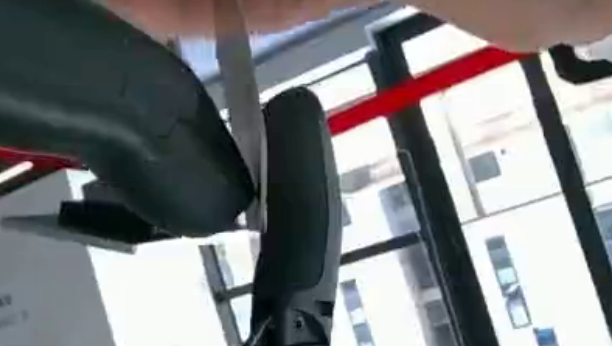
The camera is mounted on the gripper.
[INFO] the surface at (404, 22) observed depth: 12.5 feet
[INFO] sensor-to-surface at (426, 33) distance: 12.6 feet
[INFO] lens-to-surface at (17, 307) distance: 10.7 feet
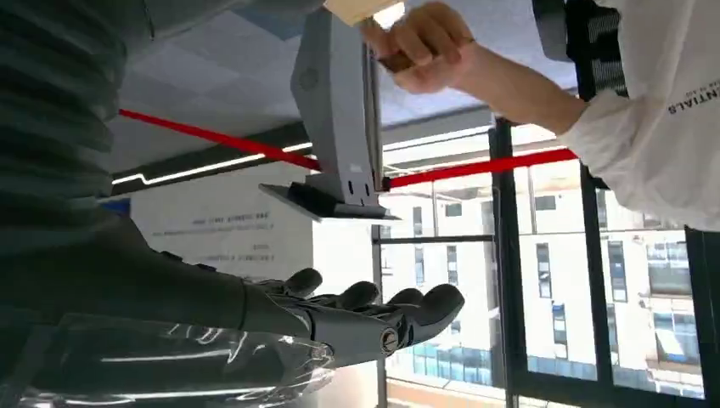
[INFO] the surface at (198, 92) observed depth: 9.4 feet
[INFO] sensor-to-surface at (638, 291) distance: 9.2 feet
[INFO] lens-to-surface at (667, 331) distance: 8.8 feet
